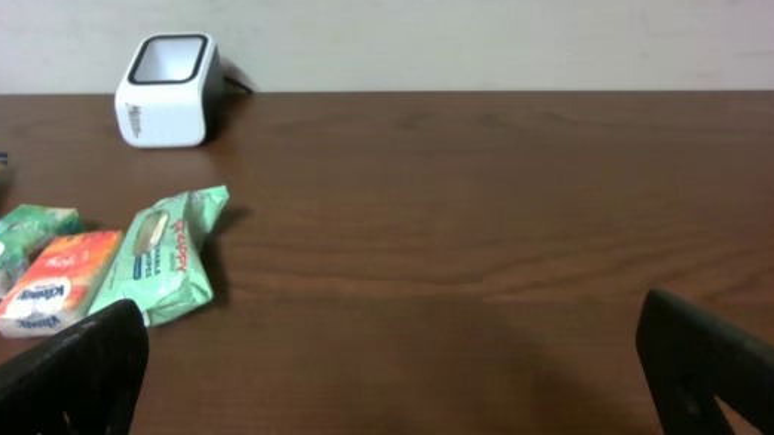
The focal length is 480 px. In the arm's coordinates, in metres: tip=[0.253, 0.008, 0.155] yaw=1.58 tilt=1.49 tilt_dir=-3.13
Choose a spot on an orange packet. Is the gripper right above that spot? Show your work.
Orange packet: pixel (46, 303)
Spot straight below the gripper: below the picture
Offset right in the picture ≈ -0.204 m
Offset up in the picture ≈ 0.140 m
Picture right, in the arm's axes = (cos(yaw), sin(yaw)) = (cos(1.58), sin(1.58)) = (-0.009, 1.000)
Picture up, in the arm's axes = (-sin(yaw), cos(yaw)) = (-1.000, -0.009)
Move = offset right × picture right + offset up × picture up = -0.204 × (-0.009, 1.000) + 0.140 × (-1.000, -0.009) = (-0.138, -0.205) m
New position = tip + move = (0.253, 0.008) + (-0.138, -0.205) = (0.115, -0.197) m
Distance to move = √((-0.138)² + (-0.205)²) = 0.247 m
Lined up (within 0.02 m)? 0.247 ≥ 0.02, so no
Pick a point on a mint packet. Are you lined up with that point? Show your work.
Mint packet: pixel (158, 273)
Spot straight below the gripper: below the picture
Offset right in the picture ≈ -0.143 m
Offset up in the picture ≈ 0.157 m
Picture right, in the arm's axes = (cos(yaw), sin(yaw)) = (cos(1.58), sin(1.58)) = (-0.009, 1.000)
Picture up, in the arm's axes = (-sin(yaw), cos(yaw)) = (-1.000, -0.009)
Move = offset right × picture right + offset up × picture up = -0.143 × (-0.009, 1.000) + 0.157 × (-1.000, -0.009) = (-0.156, -0.144) m
New position = tip + move = (0.253, 0.008) + (-0.156, -0.144) = (0.097, -0.136) m
Distance to move = √((-0.156)² + (-0.144)²) = 0.212 m
Lined up (within 0.02 m)? 0.212 ≥ 0.02, so no
